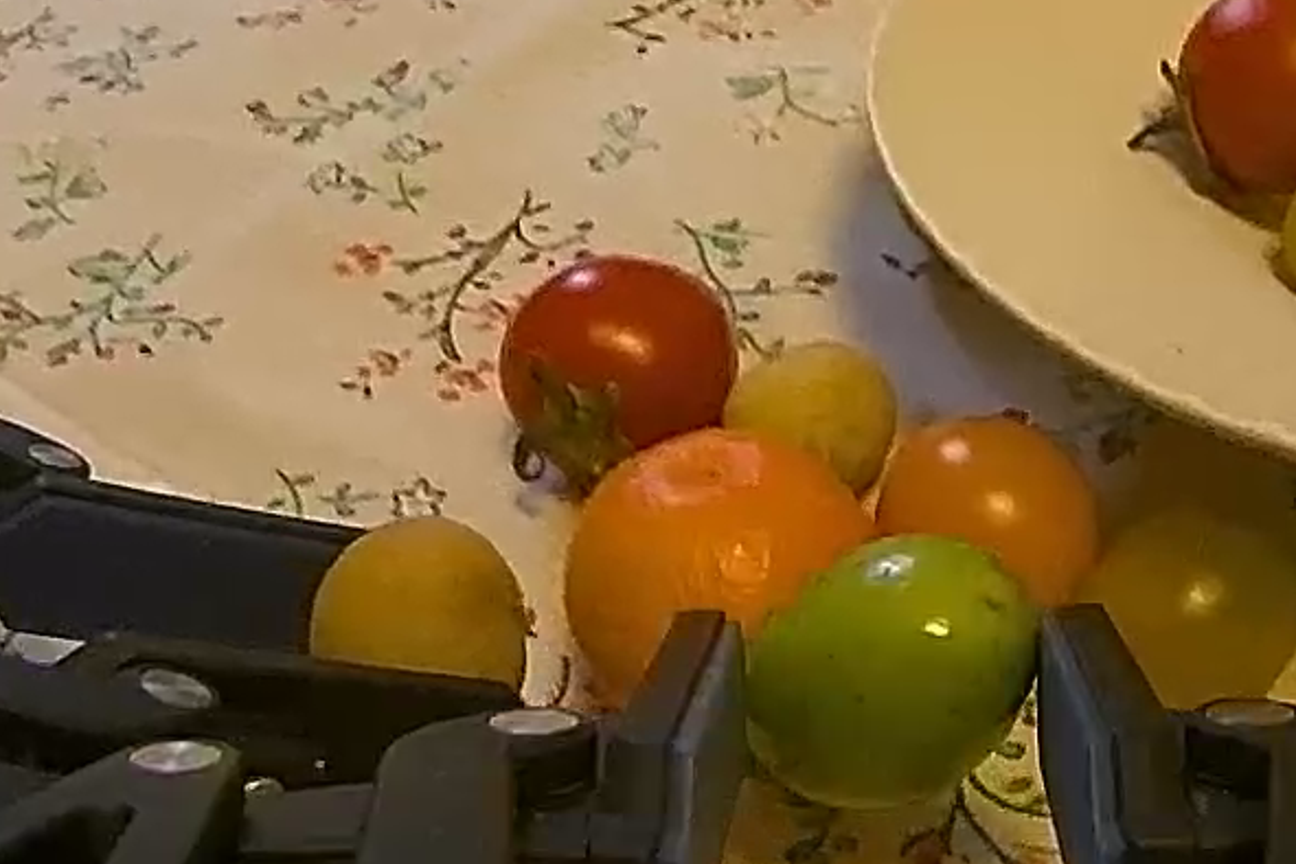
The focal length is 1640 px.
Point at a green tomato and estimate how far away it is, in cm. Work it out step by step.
Location: (893, 663)
Opposite edges: (783, 782), (999, 567)
Apparent size = √((999 − 783)² + (782 − 567)²) = 305 px
Physical size ≈ 2.9 cm
Distance = focal length × physical size ÷ apparent size = 1640 × 2.9 ÷ 305 = 15.6 cm
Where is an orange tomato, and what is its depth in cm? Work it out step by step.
Location: (990, 485)
Opposite edges: (895, 451), (1097, 546)
Apparent size = √((1097 − 895)² + (546 − 451)²) = 223 px
Physical size ≈ 2.9 cm
Distance = focal length × physical size ÷ apparent size = 1640 × 2.9 ÷ 223 = 21.3 cm
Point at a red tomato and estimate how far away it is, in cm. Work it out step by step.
Location: (626, 347)
Opposite edges: (511, 410), (719, 303)
Apparent size = √((719 − 511)² + (410 − 303)²) = 234 px
Physical size ≈ 3.5 cm
Distance = focal length × physical size ÷ apparent size = 1640 × 3.5 ÷ 234 = 24.5 cm
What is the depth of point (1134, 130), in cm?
28.6
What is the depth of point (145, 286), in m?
0.30
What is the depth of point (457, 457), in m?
0.26
